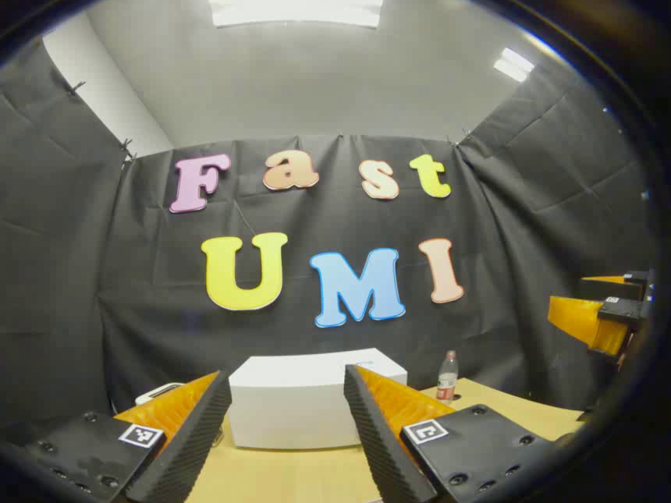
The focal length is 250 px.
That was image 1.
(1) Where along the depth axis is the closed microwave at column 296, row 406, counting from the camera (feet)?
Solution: 1.5 ft.
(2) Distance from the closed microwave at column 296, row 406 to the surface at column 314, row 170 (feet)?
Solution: 3.5 ft.
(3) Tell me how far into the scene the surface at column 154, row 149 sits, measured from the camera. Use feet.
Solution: 6.2 ft.
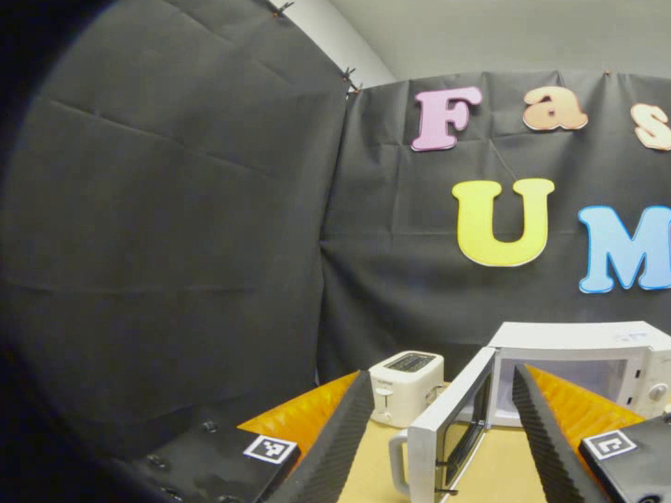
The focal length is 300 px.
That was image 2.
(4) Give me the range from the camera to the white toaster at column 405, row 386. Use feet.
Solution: 1.9 ft.
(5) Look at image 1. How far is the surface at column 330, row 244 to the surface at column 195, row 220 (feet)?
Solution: 2.0 ft.
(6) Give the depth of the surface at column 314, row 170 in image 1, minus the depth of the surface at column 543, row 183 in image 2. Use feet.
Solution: 1.2 ft.
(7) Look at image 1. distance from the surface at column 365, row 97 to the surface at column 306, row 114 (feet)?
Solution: 2.2 ft.
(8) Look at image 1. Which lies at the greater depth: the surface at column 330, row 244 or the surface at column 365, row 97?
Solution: The surface at column 365, row 97.
